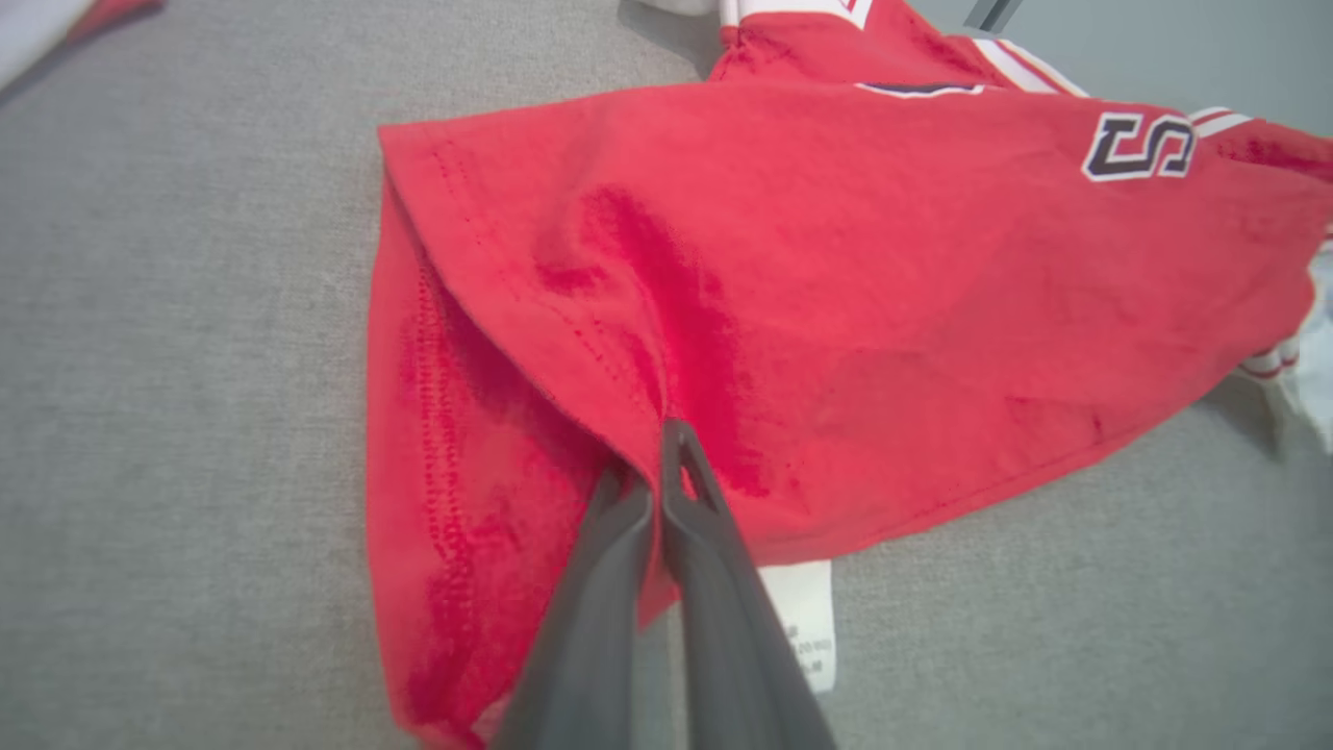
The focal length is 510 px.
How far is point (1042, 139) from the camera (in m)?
0.17
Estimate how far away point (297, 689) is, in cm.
9.8
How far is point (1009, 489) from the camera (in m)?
0.15
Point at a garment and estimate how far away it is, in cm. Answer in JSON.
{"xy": [890, 258], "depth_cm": 14.0}
